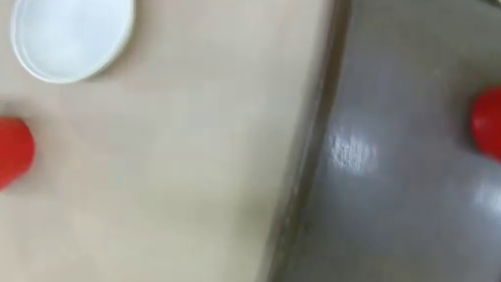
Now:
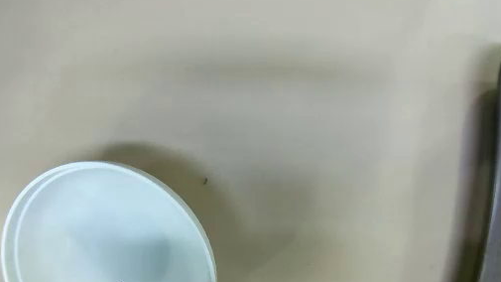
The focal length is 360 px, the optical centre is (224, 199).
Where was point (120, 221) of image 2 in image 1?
[93, 6]
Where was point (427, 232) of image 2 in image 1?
[294, 35]
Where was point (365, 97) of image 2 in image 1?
out of view
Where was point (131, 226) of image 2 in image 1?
[99, 9]
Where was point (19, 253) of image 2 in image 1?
[27, 9]
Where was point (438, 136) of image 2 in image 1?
out of view
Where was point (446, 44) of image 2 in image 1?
out of view
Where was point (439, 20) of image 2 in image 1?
out of view
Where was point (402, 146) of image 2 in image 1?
out of view
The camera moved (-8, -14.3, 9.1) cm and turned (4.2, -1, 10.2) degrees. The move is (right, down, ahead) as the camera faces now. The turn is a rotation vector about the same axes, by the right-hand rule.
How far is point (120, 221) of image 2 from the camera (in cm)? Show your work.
Same point in image 1: (93, 6)
Lens distortion: too large to triangulate
Depth ≈ 20.1 cm
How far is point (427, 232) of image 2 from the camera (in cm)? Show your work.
Same point in image 1: (294, 35)
Lens distortion: too large to triangulate
Depth ≈ 19.0 cm
